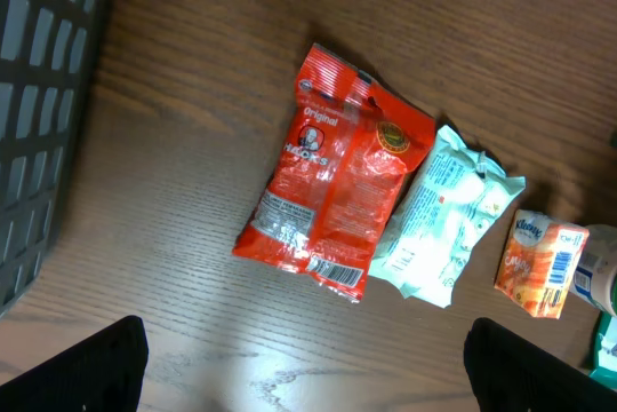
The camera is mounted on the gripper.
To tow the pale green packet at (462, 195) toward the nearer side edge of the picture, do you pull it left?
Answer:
no
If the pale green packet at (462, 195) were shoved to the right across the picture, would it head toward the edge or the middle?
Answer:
the edge
